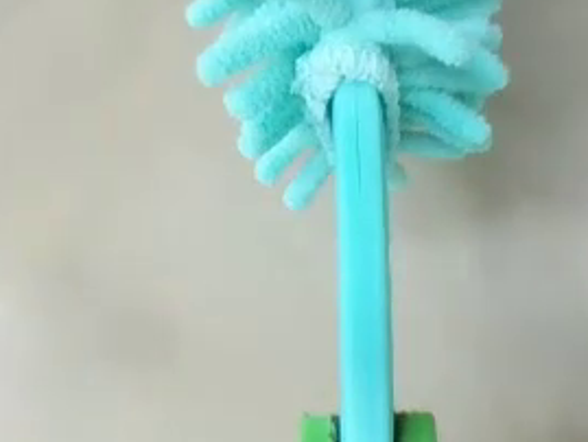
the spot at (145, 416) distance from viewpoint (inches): 16
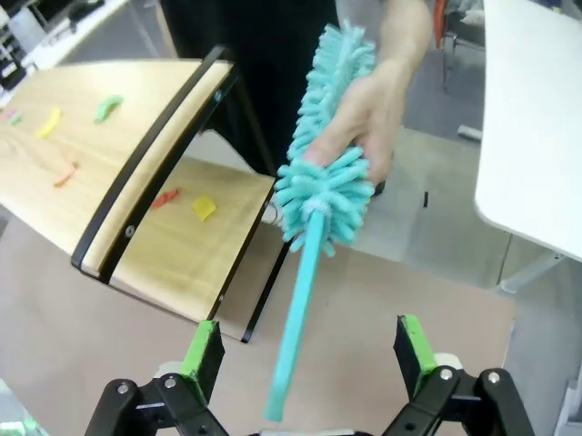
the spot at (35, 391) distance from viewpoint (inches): 22
